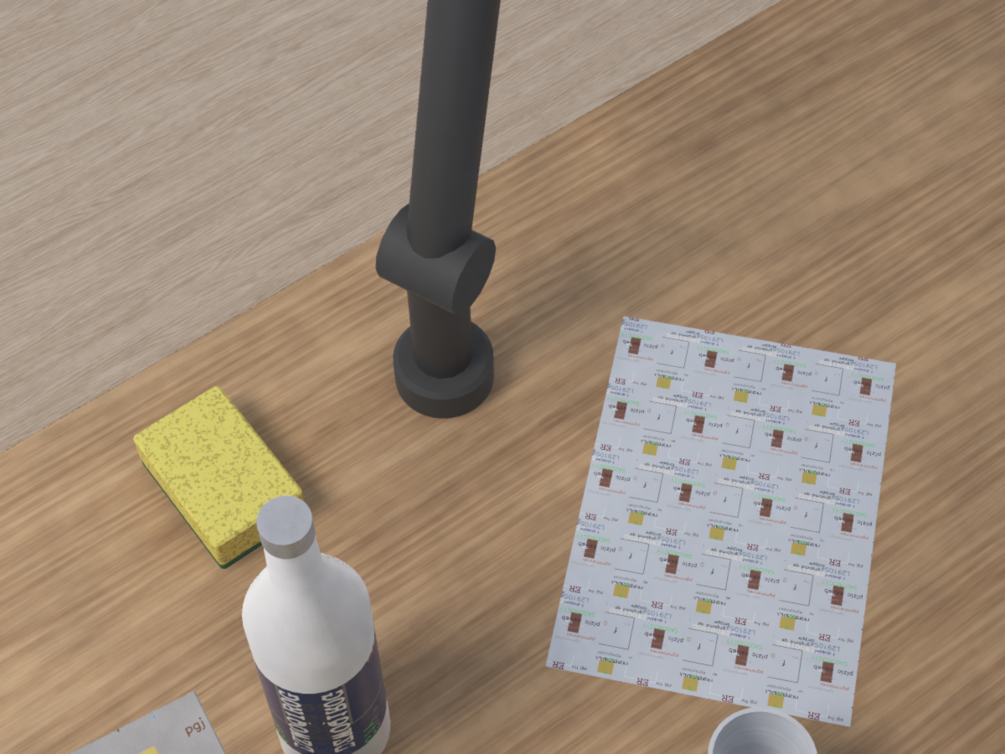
Q: Give the depth of the bottle at <314, 641> relative to the camera. (Unit: m) Digits only.
A: 1.06
Q: Where along the depth axis is the sponge at <214, 472>, counting from the camera, in m? Digits only.
A: 1.31
Q: From this vantage point, how far off is point <418, 304>, in m? Digits only.
A: 1.28
Q: Estimate, in the real 3D scene, the distance from the sponge at <214, 472> to point <753, 420>. (Unit: m) Digits only.
A: 0.40
